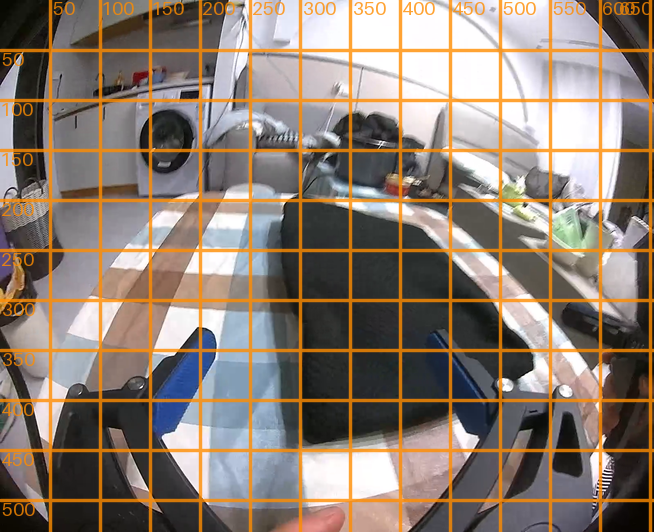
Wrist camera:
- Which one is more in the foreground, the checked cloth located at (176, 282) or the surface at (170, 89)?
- the checked cloth located at (176, 282)
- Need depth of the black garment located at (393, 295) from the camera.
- about 301 mm
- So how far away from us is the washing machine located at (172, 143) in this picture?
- about 1781 mm
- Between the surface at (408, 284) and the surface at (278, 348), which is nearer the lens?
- the surface at (278, 348)
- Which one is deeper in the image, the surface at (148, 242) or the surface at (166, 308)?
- the surface at (148, 242)
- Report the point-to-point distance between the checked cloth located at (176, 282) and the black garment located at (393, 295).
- about 272 mm
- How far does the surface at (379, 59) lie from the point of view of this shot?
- about 2058 mm
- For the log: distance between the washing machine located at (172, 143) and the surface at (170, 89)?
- about 519 mm
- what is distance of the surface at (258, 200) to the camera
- about 579 mm
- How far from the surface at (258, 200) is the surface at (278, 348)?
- about 424 mm
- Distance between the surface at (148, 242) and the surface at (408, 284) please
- about 398 mm
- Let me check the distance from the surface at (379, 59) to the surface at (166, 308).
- about 3003 mm
